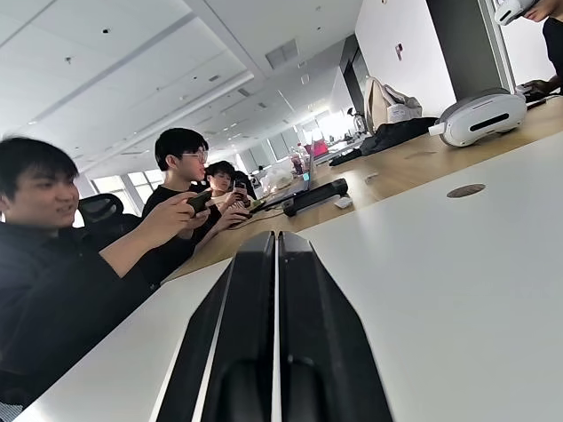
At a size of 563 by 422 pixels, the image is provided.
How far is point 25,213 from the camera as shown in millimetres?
632

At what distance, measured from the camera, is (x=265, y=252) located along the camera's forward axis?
0.076 m

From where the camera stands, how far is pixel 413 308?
22.6cm

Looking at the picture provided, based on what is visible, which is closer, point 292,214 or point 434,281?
point 434,281

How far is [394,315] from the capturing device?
22.7 cm

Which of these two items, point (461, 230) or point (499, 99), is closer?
point (461, 230)

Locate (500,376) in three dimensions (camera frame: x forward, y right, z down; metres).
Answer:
(0.145, 0.125, 0.094)

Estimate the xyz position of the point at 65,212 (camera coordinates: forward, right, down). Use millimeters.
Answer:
(685, -544, 5)

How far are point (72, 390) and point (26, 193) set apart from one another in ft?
1.646

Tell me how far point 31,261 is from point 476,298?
780mm

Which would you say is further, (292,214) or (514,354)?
(292,214)

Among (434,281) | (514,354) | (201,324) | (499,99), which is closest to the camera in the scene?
(201,324)

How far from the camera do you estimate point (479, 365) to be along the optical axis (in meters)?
0.156

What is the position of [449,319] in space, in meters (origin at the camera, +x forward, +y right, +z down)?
(0.199, 0.129, 0.083)

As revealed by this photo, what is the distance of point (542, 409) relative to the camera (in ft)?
0.396

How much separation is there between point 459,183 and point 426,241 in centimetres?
19.8

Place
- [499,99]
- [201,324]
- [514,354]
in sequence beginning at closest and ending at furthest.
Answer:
[201,324] → [514,354] → [499,99]

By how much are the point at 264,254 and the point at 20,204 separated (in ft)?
2.668

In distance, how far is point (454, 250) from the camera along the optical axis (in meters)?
0.282

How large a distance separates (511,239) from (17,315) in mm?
729

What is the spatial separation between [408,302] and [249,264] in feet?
0.713

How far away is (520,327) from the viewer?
0.168 m

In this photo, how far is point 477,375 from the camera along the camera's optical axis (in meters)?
0.152
